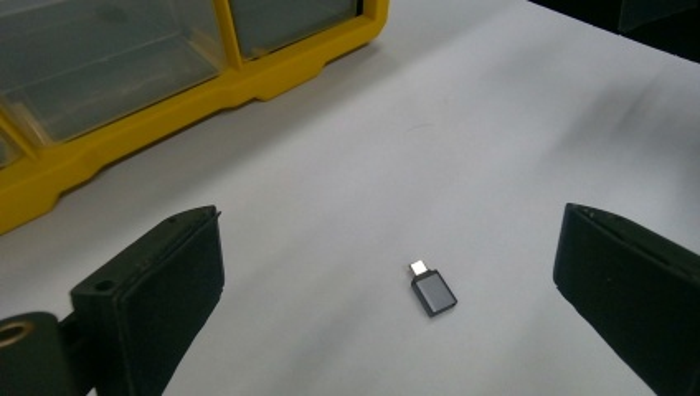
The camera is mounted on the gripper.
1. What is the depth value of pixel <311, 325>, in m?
0.158m
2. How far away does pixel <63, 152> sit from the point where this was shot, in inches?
7.2in
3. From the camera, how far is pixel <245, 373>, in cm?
14.5cm
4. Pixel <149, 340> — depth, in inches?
2.5in
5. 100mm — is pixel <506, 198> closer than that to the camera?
No
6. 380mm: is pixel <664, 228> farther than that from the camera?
No
